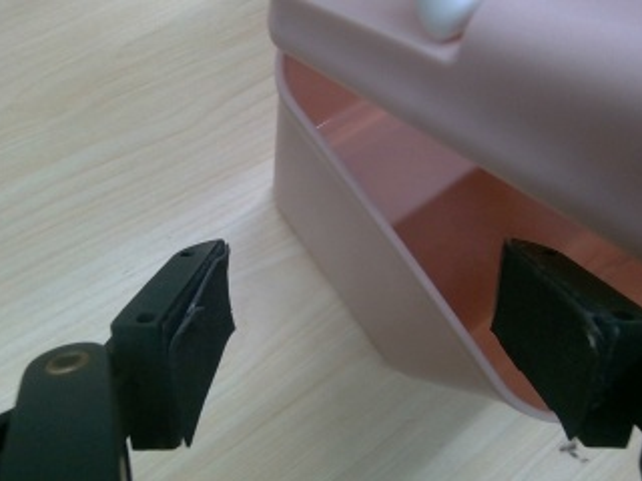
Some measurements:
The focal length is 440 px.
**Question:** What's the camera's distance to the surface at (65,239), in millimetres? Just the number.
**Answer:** 240

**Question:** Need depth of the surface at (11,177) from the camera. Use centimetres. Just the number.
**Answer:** 24.3

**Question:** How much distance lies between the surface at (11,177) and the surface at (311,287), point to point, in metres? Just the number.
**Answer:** 0.181

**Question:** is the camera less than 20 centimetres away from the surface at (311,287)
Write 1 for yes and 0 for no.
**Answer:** 0

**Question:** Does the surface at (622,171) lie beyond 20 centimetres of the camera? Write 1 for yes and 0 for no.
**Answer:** 0

